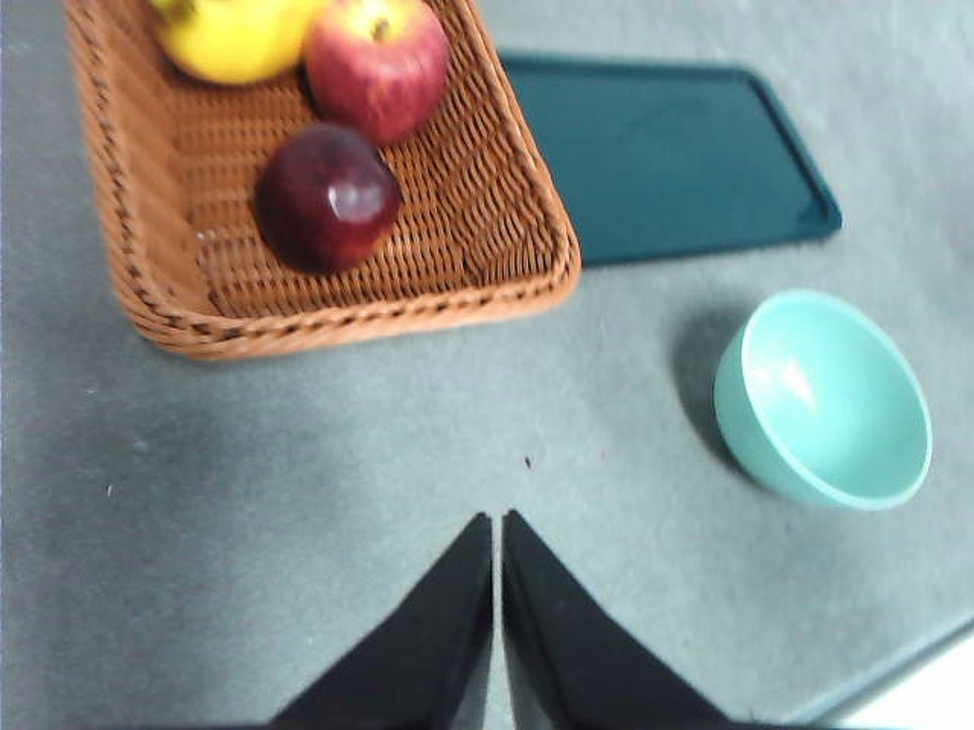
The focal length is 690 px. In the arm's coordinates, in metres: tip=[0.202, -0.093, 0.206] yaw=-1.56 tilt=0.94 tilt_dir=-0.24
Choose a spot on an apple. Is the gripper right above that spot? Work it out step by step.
Apple: pixel (378, 64)
Where the gripper would land: (354, 673)
Error right in the picture ~ -0.026 m (as if seen from straight overhead; perspective puts the point's pixel right of the landing spot)
Error up in the picture ~ 0.247 m
Picture right, in the arm's axes = (cos(yaw), sin(yaw)) = (cos(-1.56), sin(-1.56)) = (0.011, -1.000)
Picture up, in the arm's axes = (-sin(yaw), cos(yaw)) = (1.000, 0.011)
Move = error right * picture right + error up * picture up = -0.026 * (0.011, -1.000) + 0.247 * (1.000, 0.011) = (0.247, 0.029) m
New position = tip + move = (0.202, -0.093) + (0.247, 0.029) = (0.449, -0.064) m
Distance to move = sqrt(0.247**2 + 0.029**2) = 0.249 m
Lined up (within 0.02 m)? 0.249 >= 0.02, so no
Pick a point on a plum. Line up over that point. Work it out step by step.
Plum: pixel (327, 199)
Where the gripper would land: (354, 673)
Error right in the picture ~ -0.039 m
Error up in the picture ~ 0.170 m
Picture right, in the arm's axes = (cos(yaw), sin(yaw)) = (cos(-1.56), sin(-1.56)) = (0.011, -1.000)
Picture up, in the arm's axes = (-sin(yaw), cos(yaw)) = (1.000, 0.011)
Move = error right * picture right + error up * picture up = -0.039 * (0.011, -1.000) + 0.170 * (1.000, 0.011) = (0.170, 0.041) m
New position = tip + move = (0.202, -0.093) + (0.170, 0.041) = (0.372, -0.052) m
Distance to move = sqrt(0.170**2 + 0.041**2) = 0.175 m
Lined up to begin with (within 0.02 m)? 0.175 >= 0.02, so no
